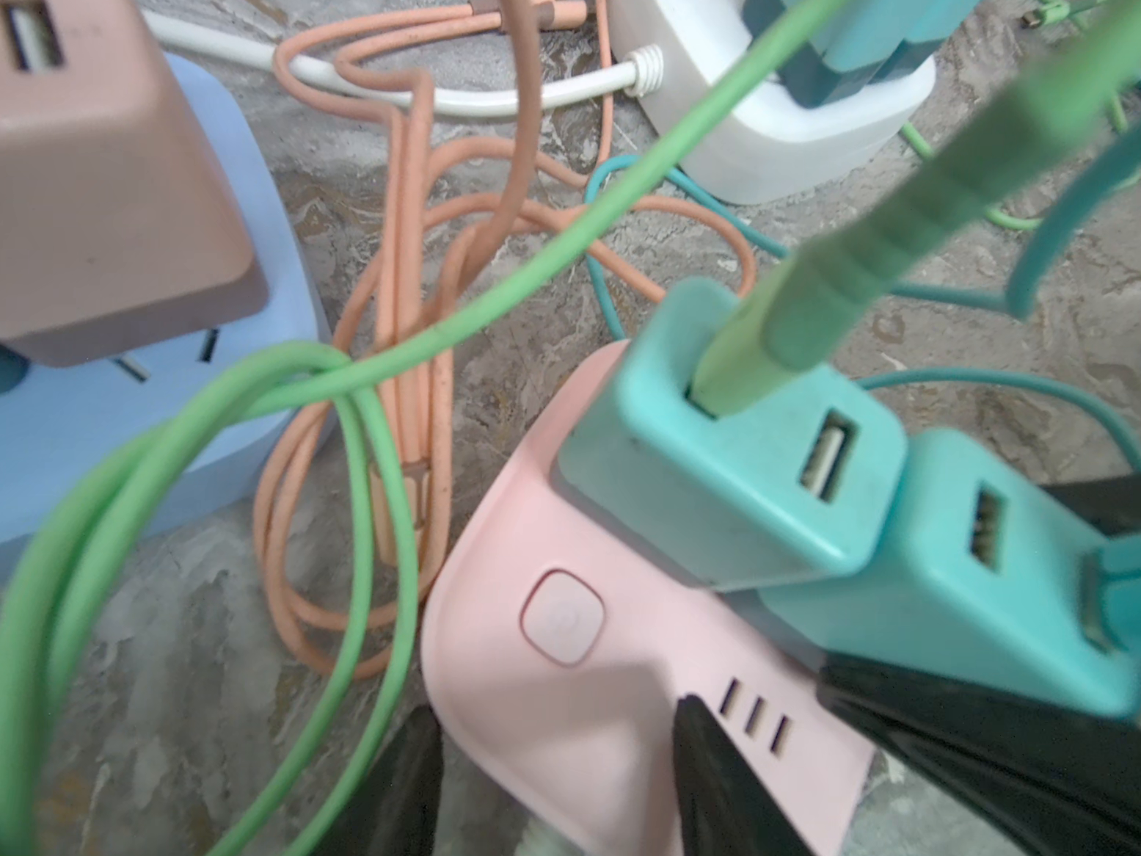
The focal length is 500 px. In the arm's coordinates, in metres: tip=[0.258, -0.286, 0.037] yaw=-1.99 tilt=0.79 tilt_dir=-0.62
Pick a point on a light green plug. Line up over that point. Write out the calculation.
Light green plug: at (806, 305)
Going straight down, the gripper lands at: (552, 729)
Error right in the image ≈ 0.014 m
Error up in the image ≈ 0.048 m
Image right, in the arm's axes = (cos(yaw), sin(yaw)) = (cos(-1.99), sin(-1.99)) = (-0.407, -0.913)
Image up, in the arm's axes = (-sin(yaw), cos(yaw)) = (0.913, -0.407)
Move = error right * image right + error up * image up = 0.014 * (-0.407, -0.913) + 0.048 * (0.913, -0.407) = (0.038, -0.032) m
Target = tip + move = (0.258, -0.286) + (0.038, -0.032) = (0.296, -0.318) m
Length of the move = sqrt(0.038^2 + (-0.032)^2) = 0.050 m
Lined up to begin with (within 0.02 m)? 0.050 >= 0.02, so no
